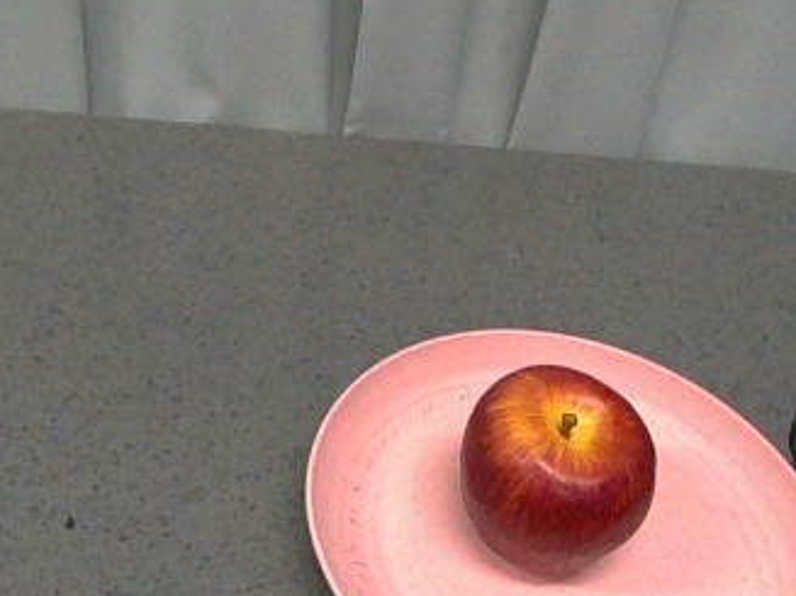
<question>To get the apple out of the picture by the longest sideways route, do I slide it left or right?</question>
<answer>left</answer>
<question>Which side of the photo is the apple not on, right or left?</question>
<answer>left</answer>
